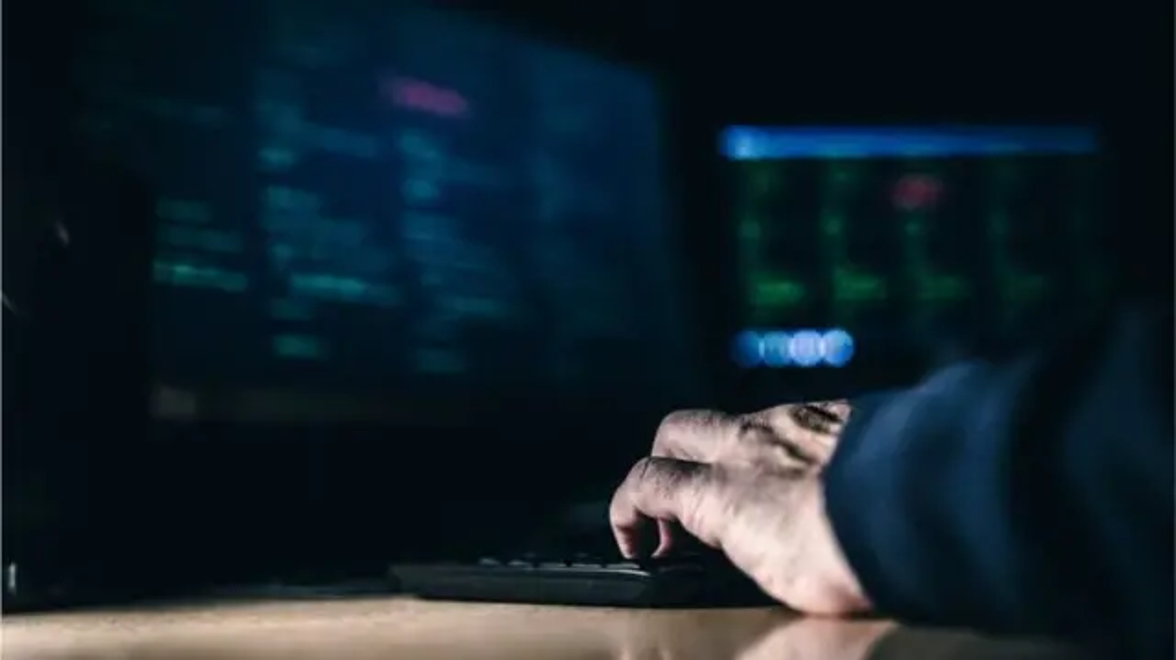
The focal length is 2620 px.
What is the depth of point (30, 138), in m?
1.781
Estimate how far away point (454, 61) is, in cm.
224.0
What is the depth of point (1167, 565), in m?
1.119
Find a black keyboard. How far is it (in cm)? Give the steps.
Location: (583, 581)
Edges: (392, 574), (770, 600)
Size in the image = sqrt((770 - 392)**2 + (600 - 574)**2) = 379 px
Actual size ~ 22.0 cm
Distance = focal length * actual size / size in the image = 2620 * 22.0 / 379 = 152.1 cm
